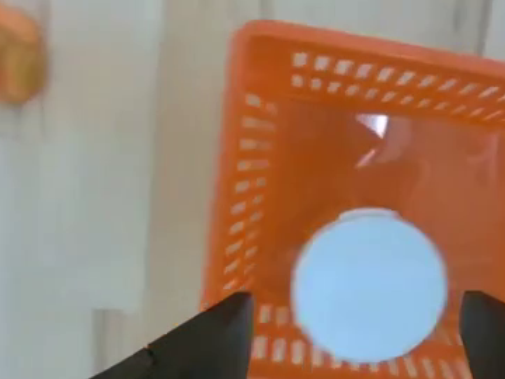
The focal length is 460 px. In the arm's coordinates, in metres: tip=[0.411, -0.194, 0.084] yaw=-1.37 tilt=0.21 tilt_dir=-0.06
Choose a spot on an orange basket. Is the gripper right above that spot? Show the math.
Orange basket: at (453, 214)
Spot straight below the gripper: (345, 279)
Gap right in the picture ≈ 0.053 m
Gap up in the picture ≈ 0.012 m
Picture right, in the arm's axes = (cos(yaw), sin(yaw)) = (cos(-1.37), sin(-1.37)) = (0.199, -0.980)
Picture up, in the arm's axes = (-sin(yaw), cos(yaw)) = (0.980, 0.199)
Move = gap right · picture right + gap up · picture up = 0.053 · (0.199, -0.980) + 0.012 · (0.980, 0.199) = (0.022, -0.050) m
Target = tip + move = (0.411, -0.194) + (0.022, -0.050) = (0.433, -0.244) m
Distance to move = √(0.022² + (-0.050)²) = 0.055 m
Lined up (within 0.02 m)? 0.055 ≥ 0.02, so no
